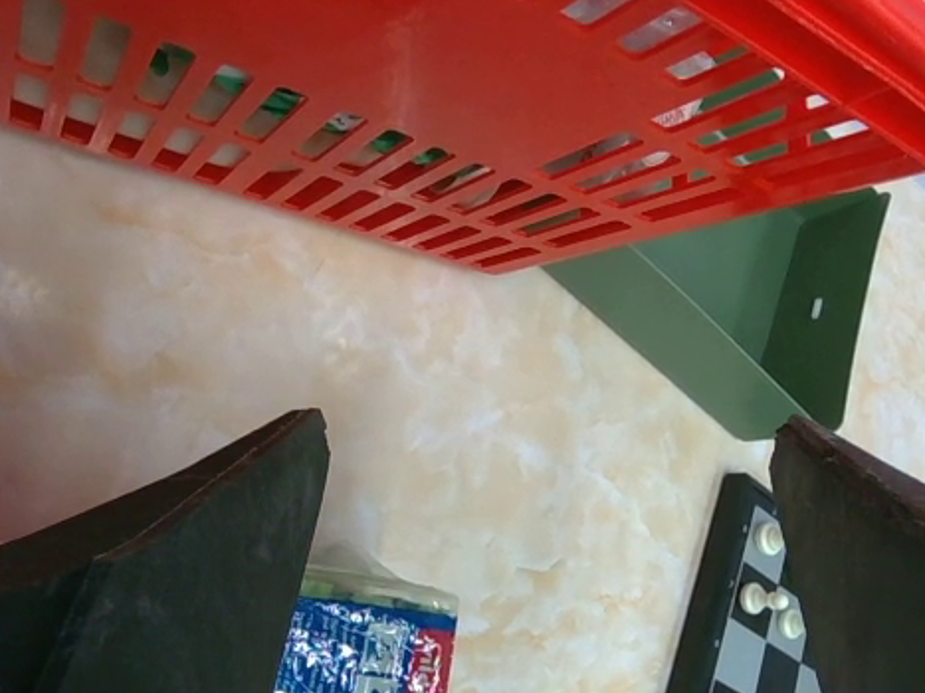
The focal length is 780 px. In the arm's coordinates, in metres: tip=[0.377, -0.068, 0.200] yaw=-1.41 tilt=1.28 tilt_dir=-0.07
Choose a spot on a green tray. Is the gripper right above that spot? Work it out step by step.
Green tray: at (741, 309)
Spot straight below the gripper: (249, 512)
Gap right in the image ≈ 0.285 m
Gap up in the image ≈ 0.143 m
Image right, in the arm's axes = (cos(yaw), sin(yaw)) = (cos(-1.41), sin(-1.41)) = (0.160, -0.987)
Image up, in the arm's axes = (-sin(yaw), cos(yaw)) = (0.987, 0.160)
Move = gap right × image right + gap up × image up = 0.285 × (0.160, -0.987) + 0.143 × (0.987, 0.160) = (0.187, -0.258) m
Goal = tip + move = (0.377, -0.068) + (0.187, -0.258) = (0.564, -0.326) m
Distance to move = √(0.187² + (-0.258)²) = 0.319 m
Lined up (within 0.02 m)? 0.319 ≥ 0.02, so no
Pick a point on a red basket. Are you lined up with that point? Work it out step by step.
Red basket: at (896, 42)
Spot straight below the gripper: (249, 512)
Gap right in the image ≈ 0.037 m
Gap up in the image ≈ 0.070 m
Image right, in the arm's axes = (cos(yaw), sin(yaw)) = (cos(-1.41), sin(-1.41)) = (0.160, -0.987)
Image up, in the arm's axes = (-sin(yaw), cos(yaw)) = (0.987, 0.160)
Move = gap right × image right + gap up × image up = 0.037 × (0.160, -0.987) + 0.070 × (0.987, 0.160) = (0.075, -0.025) m
Goal = tip + move = (0.377, -0.068) + (0.075, -0.025) = (0.452, -0.093) m
Distance to move = √(0.075² + (-0.025)²) = 0.079 m
Lined up (within 0.02 m)? 0.079 ≥ 0.02, so no
